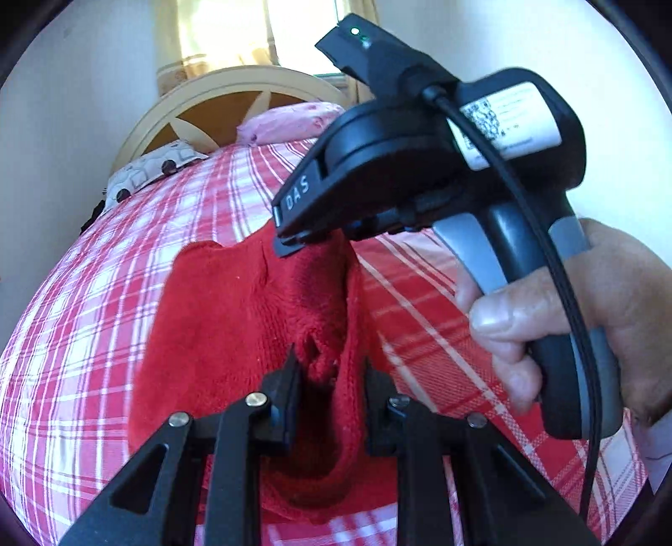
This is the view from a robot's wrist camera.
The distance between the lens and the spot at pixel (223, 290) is 22cm.
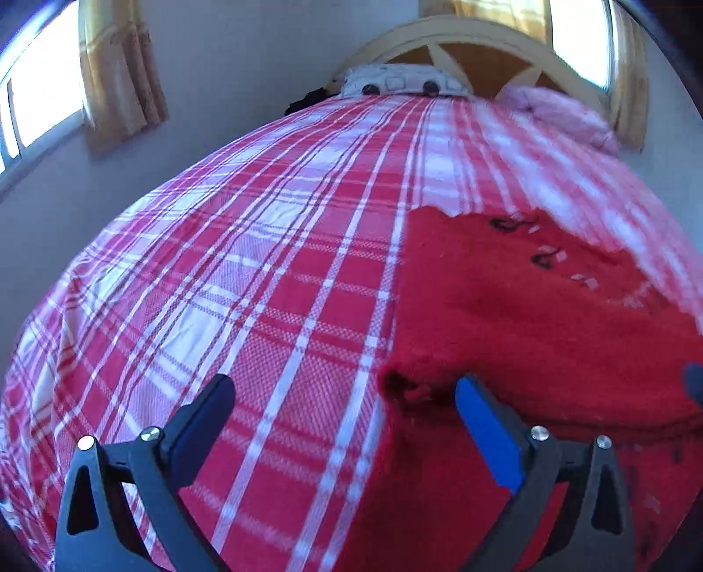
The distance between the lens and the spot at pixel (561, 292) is 15cm.
